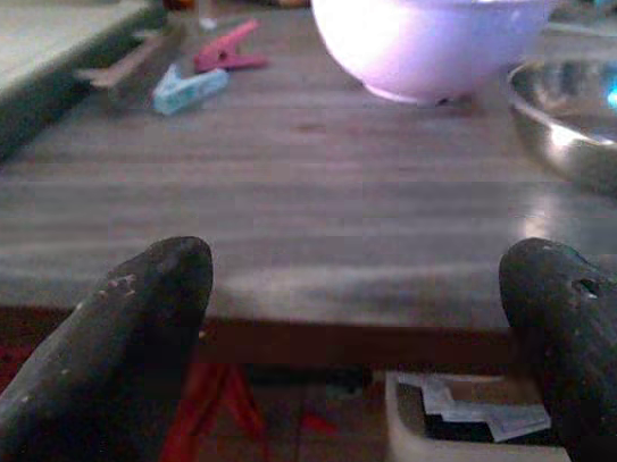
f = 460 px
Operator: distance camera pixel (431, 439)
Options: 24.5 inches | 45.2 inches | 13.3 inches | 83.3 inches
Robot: 24.5 inches
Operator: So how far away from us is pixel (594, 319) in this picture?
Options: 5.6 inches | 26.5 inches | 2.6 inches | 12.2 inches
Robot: 2.6 inches
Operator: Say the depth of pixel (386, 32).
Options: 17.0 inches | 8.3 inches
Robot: 8.3 inches
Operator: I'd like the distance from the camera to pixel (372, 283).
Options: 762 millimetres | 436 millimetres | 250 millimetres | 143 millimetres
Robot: 143 millimetres
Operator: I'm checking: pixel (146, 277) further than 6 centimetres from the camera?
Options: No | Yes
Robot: Yes
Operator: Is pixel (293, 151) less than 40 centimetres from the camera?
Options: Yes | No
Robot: Yes
